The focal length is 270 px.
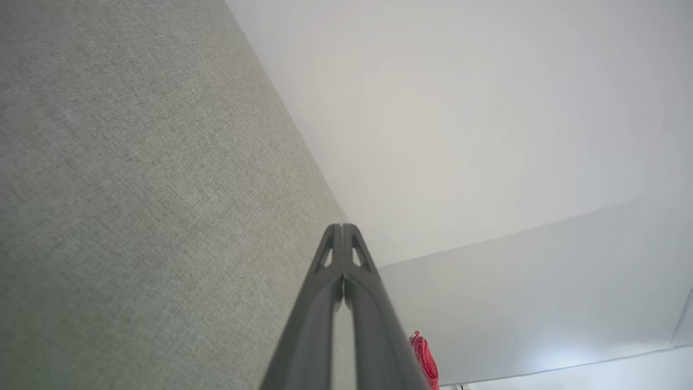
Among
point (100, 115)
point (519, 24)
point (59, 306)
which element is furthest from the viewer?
point (519, 24)

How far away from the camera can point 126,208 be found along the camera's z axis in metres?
0.144

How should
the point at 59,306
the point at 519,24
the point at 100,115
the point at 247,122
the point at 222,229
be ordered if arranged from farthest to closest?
1. the point at 519,24
2. the point at 247,122
3. the point at 222,229
4. the point at 100,115
5. the point at 59,306

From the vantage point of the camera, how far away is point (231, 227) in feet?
0.688

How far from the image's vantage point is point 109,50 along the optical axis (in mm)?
163

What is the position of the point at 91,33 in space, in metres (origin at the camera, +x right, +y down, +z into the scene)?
(-0.162, -0.111, 0.156)

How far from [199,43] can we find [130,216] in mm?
206

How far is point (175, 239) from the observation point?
0.541 ft

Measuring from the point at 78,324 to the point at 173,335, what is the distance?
4.7 centimetres

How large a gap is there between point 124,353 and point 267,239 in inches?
5.19

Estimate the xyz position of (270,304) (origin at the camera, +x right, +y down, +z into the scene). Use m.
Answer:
(-0.064, 0.081, 0.221)

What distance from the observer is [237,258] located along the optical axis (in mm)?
205

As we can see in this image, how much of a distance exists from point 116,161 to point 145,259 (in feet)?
0.194

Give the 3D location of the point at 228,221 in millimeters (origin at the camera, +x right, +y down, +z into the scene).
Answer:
(-93, 11, 209)

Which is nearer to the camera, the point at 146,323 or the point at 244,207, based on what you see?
the point at 146,323

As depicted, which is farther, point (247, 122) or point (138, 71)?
point (247, 122)

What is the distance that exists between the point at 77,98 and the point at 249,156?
138 millimetres

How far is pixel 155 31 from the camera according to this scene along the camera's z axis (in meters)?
0.208

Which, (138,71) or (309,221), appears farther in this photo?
(309,221)

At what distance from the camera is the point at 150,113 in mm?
177

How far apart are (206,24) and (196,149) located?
185mm

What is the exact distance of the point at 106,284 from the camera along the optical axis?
0.127m

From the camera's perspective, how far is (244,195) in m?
0.236
